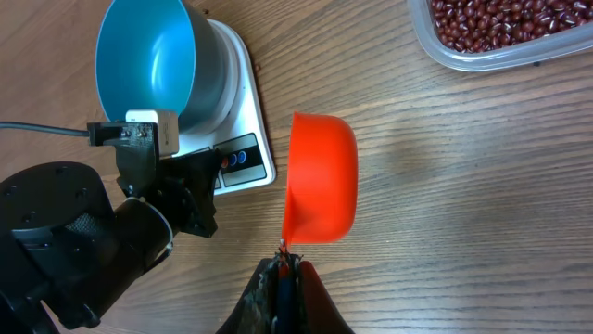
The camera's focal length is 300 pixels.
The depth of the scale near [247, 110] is 35.0 centimetres.
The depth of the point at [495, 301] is 26.2 centimetres.
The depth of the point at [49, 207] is 17.6 centimetres.
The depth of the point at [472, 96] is 26.0 centimetres.
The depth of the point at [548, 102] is 23.6 centimetres.
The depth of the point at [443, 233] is 27.9 centimetres.
